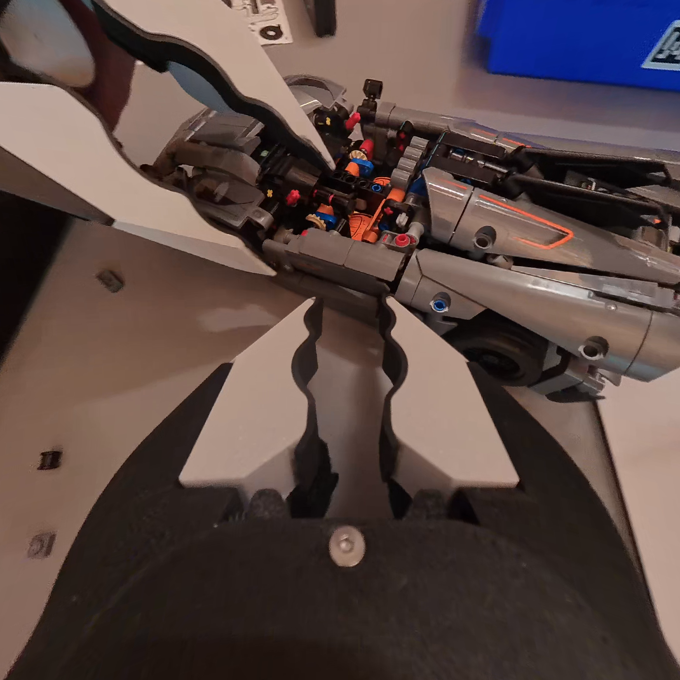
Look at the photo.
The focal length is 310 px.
Question: How far away from the viewer does point (598, 480) sit (cm)? Format: JSON
Answer: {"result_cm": 14.7}

Question: How much deeper does the blue storage bin at (599, 17) sit in the image than the grey lego car at (523, 255) (cm)? Format: JSON
Answer: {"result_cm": 9.4}

Question: From where the camera is, is point (649, 183) the more distant one compared to point (285, 423)? Format: JSON
Answer: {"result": true}

Question: Calculate the distance from the grey lego car at (523, 255) to the blue storage bin at (599, 17). Use cm. Format: JSON
Answer: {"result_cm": 25.1}

Question: Which is at less depth: point (95, 77) or point (65, 318)? Format: JSON
Answer: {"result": "point (95, 77)"}

Question: What's the length of the vector from point (65, 318) to point (95, 77) (cm)? Format: JSON
Answer: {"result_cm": 13.2}

